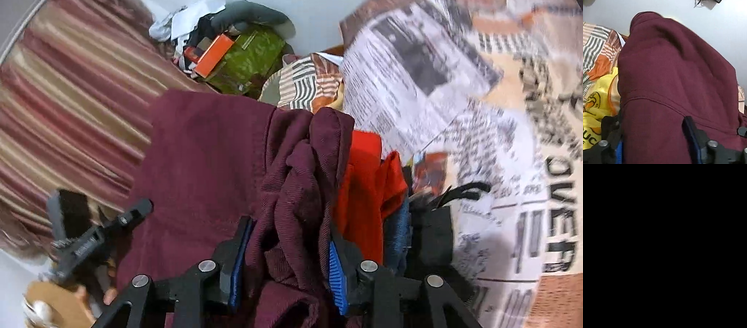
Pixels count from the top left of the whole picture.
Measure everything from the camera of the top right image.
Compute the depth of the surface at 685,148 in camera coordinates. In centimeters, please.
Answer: 9.1cm from the camera.
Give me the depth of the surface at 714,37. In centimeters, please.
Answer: 124.9cm.
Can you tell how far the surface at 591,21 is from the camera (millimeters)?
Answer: That's 1106mm.
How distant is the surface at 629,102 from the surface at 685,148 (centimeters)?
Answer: Looks like 6.0cm.
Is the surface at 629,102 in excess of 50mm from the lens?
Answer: yes
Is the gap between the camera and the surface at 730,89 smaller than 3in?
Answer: no
